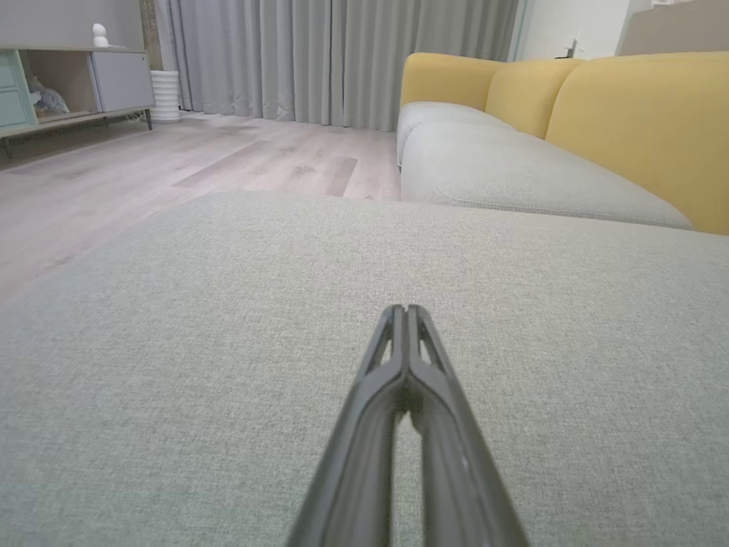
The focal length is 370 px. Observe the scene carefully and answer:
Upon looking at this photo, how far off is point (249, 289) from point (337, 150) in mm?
2433

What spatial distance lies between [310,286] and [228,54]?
3.72 meters

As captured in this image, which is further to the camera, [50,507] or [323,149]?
[323,149]

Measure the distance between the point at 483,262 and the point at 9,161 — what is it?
2.30 meters

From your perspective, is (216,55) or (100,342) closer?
(100,342)

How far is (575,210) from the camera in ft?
2.11

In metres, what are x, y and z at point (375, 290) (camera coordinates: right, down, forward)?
(0.009, 0.013, 0.276)

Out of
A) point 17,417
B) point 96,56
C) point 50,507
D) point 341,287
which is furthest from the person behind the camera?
point 96,56

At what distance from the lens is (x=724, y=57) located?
2.335 ft

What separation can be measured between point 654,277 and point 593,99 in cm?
114.8

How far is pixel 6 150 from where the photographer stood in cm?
185.2

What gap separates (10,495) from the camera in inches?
5.78

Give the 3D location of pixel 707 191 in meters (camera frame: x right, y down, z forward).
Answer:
(0.696, -0.169, 0.668)

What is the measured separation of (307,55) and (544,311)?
359.2 centimetres

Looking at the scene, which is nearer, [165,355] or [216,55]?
[165,355]

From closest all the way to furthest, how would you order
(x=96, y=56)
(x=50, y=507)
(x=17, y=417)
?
1. (x=50, y=507)
2. (x=17, y=417)
3. (x=96, y=56)

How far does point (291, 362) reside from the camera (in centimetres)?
21.0

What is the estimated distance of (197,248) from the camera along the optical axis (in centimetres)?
32.9

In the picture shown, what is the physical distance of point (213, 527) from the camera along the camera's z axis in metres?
0.14

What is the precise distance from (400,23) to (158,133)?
207.9 centimetres

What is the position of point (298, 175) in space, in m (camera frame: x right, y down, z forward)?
(-0.322, -0.485, 1.893)

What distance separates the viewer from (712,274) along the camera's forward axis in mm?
321

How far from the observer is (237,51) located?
10.757ft
